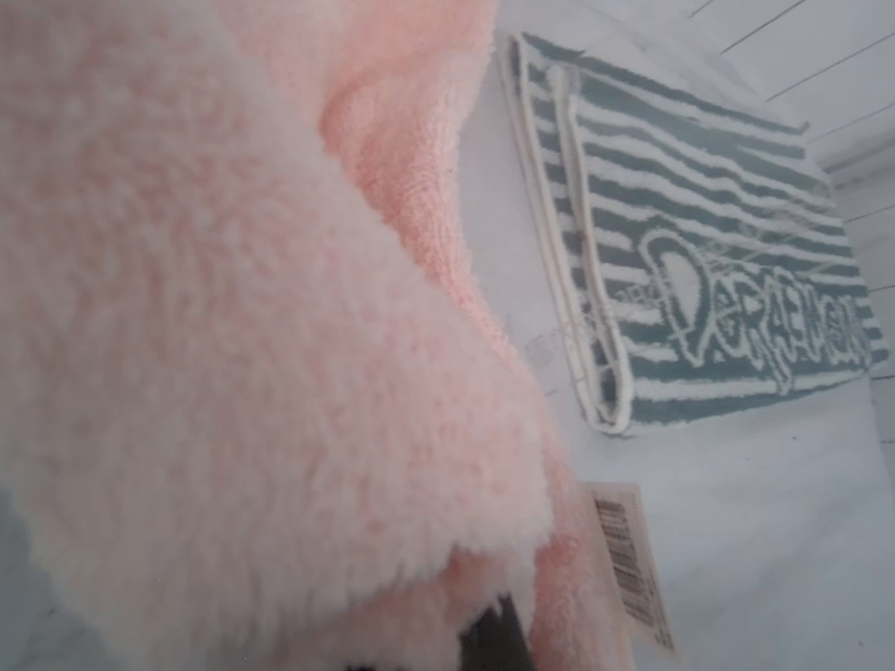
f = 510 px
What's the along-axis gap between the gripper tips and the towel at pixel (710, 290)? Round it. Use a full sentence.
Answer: Counting only the direction the gripper points, the towel at pixel (710, 290) is ahead of the jaw tips by 18 cm.
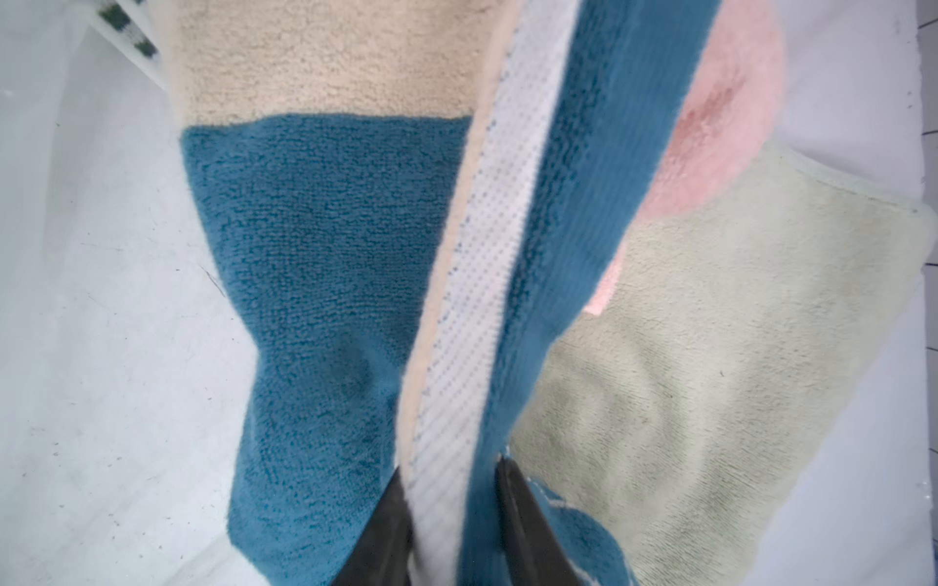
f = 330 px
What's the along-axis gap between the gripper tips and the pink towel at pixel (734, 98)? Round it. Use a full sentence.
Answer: Counting only the direction the gripper points, the pink towel at pixel (734, 98) is ahead of the jaw tips by 6 cm.
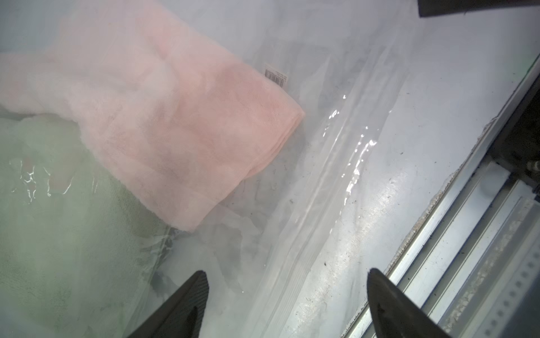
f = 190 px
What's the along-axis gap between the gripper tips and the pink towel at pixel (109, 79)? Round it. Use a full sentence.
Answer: Counting only the direction the gripper points, the pink towel at pixel (109, 79) is ahead of the jaw tips by 16 cm.
